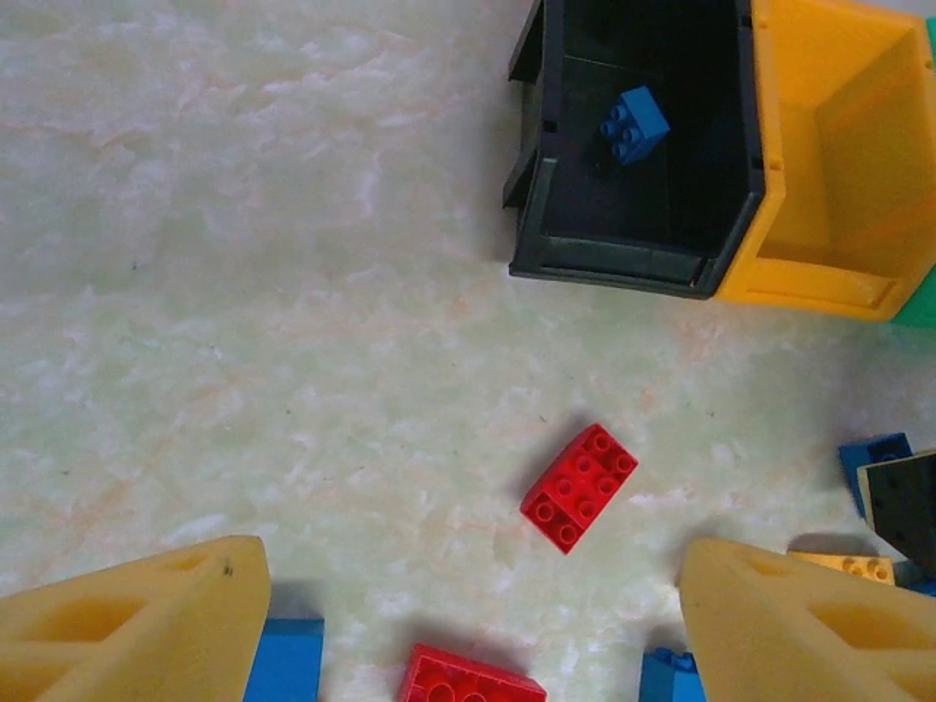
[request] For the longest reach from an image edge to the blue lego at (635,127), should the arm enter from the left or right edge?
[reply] left
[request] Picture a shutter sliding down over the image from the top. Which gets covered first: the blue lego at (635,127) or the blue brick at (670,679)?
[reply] the blue lego
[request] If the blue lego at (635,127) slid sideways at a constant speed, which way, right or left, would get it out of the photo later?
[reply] left
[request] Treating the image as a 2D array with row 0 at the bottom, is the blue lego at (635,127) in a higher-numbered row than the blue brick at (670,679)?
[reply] yes
